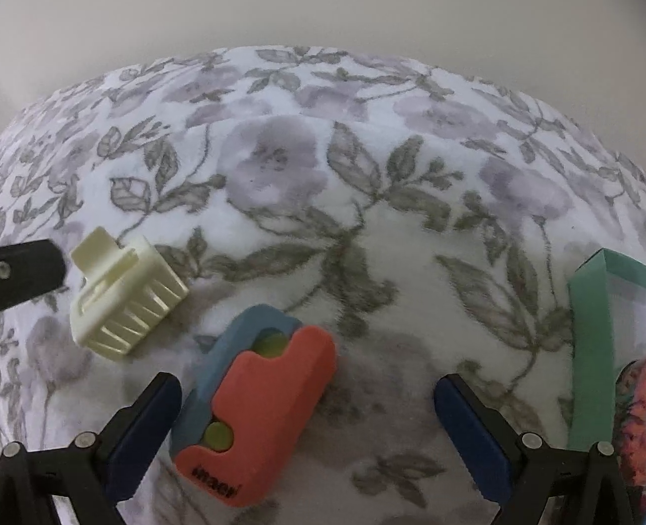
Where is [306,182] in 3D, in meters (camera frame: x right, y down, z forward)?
(-0.008, -0.042, 0.158)

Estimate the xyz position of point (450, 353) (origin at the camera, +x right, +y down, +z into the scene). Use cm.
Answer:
(5.2, 3.6, 11.3)

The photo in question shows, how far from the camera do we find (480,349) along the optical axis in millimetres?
113

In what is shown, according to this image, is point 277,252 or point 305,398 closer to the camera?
point 305,398

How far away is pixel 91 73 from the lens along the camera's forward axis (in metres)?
0.322

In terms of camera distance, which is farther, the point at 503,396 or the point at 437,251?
the point at 437,251

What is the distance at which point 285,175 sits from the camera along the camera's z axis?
161 millimetres

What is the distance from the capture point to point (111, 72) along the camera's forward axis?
30.6 centimetres

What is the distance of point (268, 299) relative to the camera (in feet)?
0.416

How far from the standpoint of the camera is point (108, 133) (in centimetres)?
20.8

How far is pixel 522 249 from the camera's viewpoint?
13.6cm

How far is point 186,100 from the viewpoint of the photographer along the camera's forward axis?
21.7cm

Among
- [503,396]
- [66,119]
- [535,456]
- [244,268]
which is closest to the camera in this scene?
[535,456]

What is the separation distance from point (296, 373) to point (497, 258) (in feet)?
0.360

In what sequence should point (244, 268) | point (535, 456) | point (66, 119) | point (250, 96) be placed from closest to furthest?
point (535, 456)
point (244, 268)
point (250, 96)
point (66, 119)

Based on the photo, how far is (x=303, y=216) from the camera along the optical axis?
14.7 centimetres

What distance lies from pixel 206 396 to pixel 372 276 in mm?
82

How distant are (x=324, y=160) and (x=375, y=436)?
0.454 feet

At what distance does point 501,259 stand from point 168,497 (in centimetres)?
18.4

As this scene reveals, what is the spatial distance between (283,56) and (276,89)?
7.0 cm

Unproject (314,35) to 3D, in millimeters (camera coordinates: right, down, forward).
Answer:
(-5, -240, 257)
